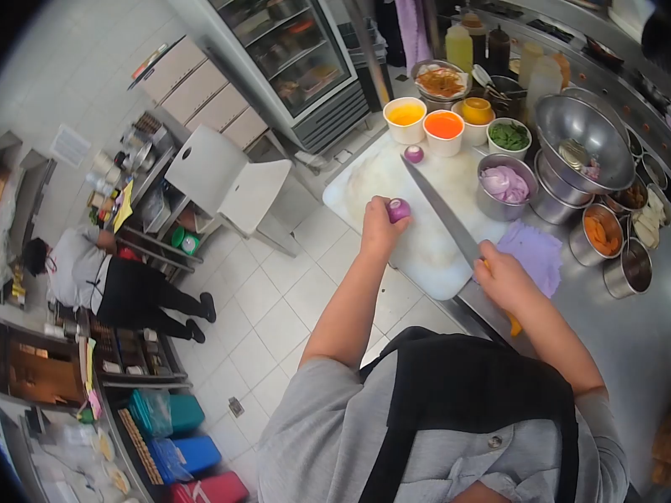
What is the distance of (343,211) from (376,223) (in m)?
0.149

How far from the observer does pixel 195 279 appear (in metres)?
1.891

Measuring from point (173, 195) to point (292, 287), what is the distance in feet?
3.472

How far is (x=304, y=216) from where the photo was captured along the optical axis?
1779 millimetres

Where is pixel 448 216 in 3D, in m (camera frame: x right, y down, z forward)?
(0.184, -0.058, 0.391)

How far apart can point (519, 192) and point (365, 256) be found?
0.334m

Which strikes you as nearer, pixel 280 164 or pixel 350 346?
pixel 350 346

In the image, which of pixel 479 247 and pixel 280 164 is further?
pixel 280 164

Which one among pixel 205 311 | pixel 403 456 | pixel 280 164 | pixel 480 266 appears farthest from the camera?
pixel 205 311

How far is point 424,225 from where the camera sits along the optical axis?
1.666 ft

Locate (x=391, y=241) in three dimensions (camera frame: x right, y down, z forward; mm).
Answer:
(99, -18, 454)

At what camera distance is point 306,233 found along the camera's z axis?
1.713m

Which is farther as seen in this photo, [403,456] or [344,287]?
[344,287]

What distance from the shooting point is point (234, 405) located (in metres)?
1.430

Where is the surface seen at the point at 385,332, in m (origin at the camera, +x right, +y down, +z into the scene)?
(0.261, 0.423, 1.292)

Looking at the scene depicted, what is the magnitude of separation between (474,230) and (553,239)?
0.195m

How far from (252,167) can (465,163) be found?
1.223 metres

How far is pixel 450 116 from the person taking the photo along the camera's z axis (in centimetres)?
49.7

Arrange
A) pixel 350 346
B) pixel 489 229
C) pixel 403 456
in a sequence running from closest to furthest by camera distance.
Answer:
pixel 403 456
pixel 350 346
pixel 489 229

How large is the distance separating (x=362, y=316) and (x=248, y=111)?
135.2cm

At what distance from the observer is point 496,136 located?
17.92 inches

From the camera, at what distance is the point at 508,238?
1.451 feet

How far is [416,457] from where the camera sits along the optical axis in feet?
0.482
